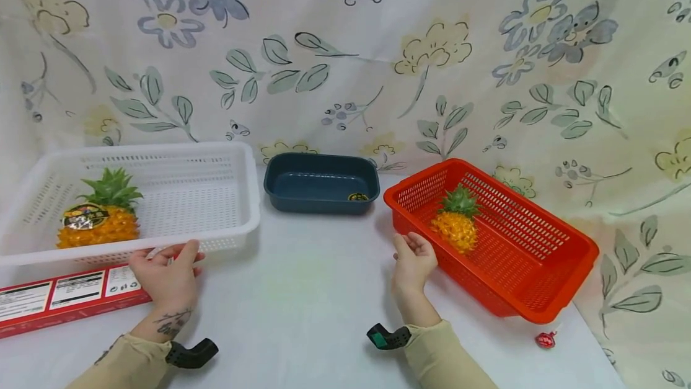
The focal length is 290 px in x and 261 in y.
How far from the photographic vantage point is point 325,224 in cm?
62.6

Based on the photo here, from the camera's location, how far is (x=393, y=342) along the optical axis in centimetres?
39.8

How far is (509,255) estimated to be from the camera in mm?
610

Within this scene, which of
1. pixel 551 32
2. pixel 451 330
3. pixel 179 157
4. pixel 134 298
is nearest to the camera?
pixel 451 330

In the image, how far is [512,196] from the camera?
0.606m

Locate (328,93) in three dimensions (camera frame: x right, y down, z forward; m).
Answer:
(-0.031, -0.215, 0.559)

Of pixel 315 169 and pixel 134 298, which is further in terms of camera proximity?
pixel 315 169

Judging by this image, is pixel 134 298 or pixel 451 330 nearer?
pixel 451 330

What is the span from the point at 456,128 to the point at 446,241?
0.298 meters

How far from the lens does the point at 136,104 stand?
57.1cm

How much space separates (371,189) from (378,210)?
6.5 cm

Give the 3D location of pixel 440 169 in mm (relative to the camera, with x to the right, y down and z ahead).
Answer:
(214, -64, 645)

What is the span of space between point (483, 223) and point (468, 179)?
0.119 meters

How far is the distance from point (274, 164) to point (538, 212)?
0.588 meters

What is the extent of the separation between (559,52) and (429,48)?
263mm

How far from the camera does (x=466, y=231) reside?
0.524 m

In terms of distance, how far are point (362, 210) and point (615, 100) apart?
512mm

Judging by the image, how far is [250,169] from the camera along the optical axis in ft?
1.860

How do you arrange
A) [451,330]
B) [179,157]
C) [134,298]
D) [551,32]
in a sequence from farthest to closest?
[179,157]
[551,32]
[134,298]
[451,330]

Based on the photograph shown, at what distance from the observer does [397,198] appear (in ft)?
1.884

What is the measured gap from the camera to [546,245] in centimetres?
58.1

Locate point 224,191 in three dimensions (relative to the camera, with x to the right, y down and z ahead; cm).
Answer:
(-26.3, -0.8, 64.4)
